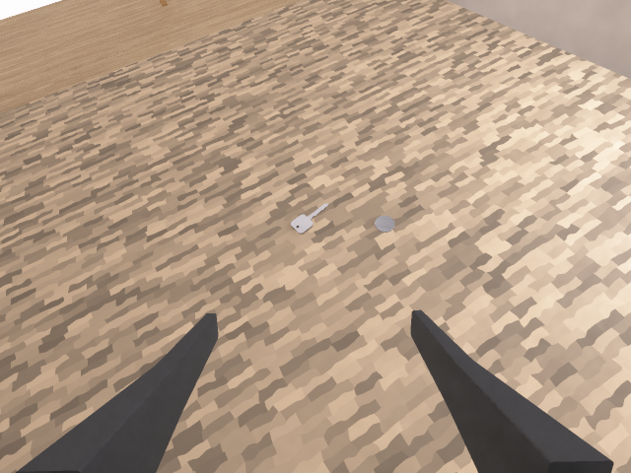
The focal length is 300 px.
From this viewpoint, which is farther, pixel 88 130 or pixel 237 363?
pixel 88 130

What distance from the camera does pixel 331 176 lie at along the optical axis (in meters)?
0.42

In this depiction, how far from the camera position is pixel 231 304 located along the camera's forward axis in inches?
13.03

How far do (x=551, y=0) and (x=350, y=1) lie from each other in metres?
0.41

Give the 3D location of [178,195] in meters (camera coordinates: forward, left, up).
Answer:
(0.426, 0.197, 0.059)

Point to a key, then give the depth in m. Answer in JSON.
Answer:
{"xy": [306, 221], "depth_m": 0.376}

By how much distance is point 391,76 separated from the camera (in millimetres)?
526

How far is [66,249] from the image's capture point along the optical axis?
15.55 inches

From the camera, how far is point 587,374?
26.3 cm

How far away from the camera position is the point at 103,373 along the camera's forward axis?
0.30 m

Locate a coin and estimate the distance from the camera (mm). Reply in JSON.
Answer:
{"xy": [385, 224], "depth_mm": 364}

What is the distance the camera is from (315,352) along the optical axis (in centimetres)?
29.6

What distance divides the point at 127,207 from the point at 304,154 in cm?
26.6

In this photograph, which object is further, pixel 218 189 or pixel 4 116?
pixel 4 116

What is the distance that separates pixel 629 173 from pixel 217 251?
523 mm

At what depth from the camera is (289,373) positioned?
288 mm

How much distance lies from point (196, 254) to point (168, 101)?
358 mm

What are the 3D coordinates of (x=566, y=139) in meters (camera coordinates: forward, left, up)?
(0.408, -0.347, 0.134)
